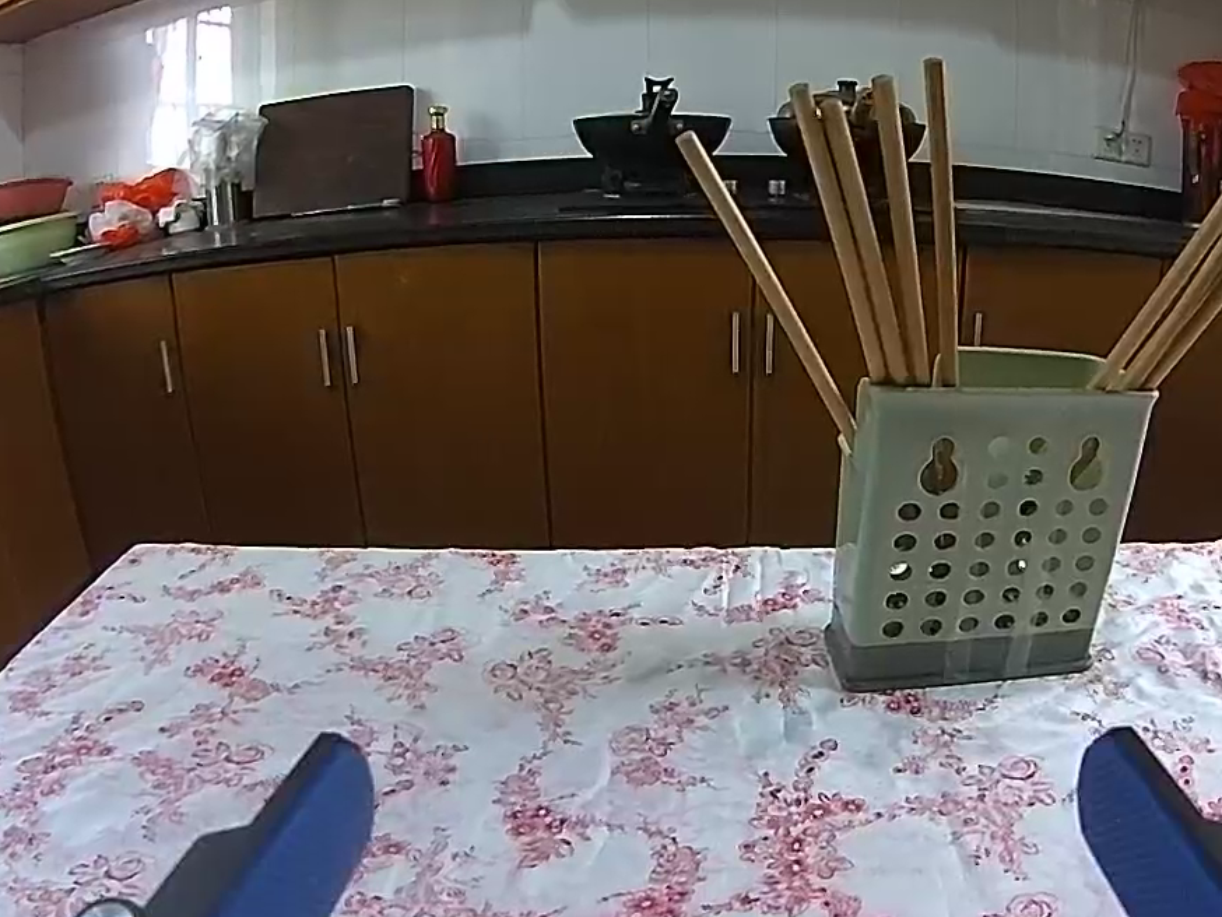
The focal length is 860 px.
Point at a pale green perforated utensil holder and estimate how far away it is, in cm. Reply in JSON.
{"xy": [986, 498], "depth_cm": 34.8}
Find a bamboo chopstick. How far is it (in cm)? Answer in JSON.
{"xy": [947, 347], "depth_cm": 31.9}
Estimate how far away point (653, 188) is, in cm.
161.9
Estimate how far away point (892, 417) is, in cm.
32.8
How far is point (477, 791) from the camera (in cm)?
31.0
